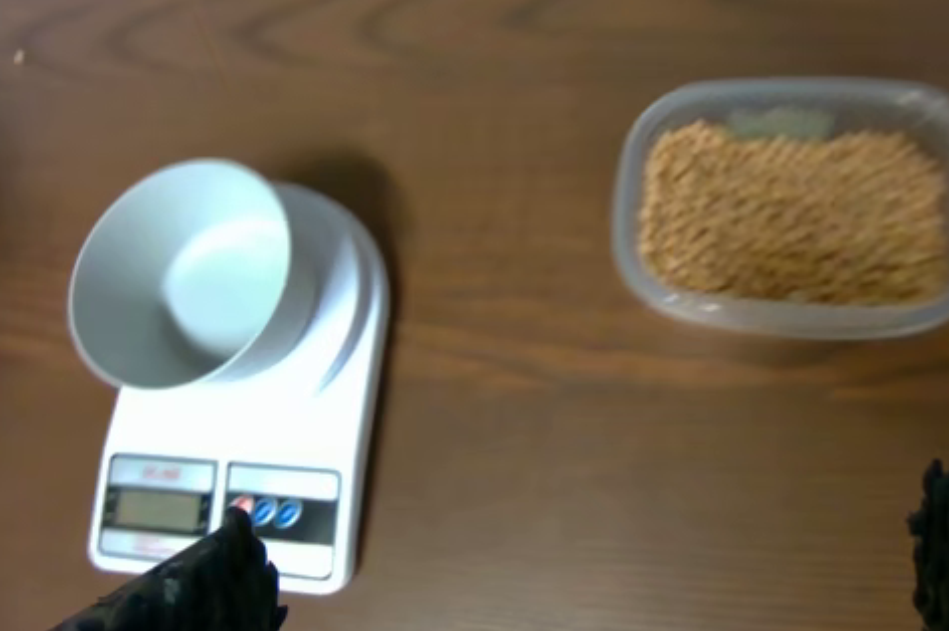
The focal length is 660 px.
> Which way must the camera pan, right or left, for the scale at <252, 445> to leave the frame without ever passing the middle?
right
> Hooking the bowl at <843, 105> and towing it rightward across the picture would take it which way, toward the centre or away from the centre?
away from the centre
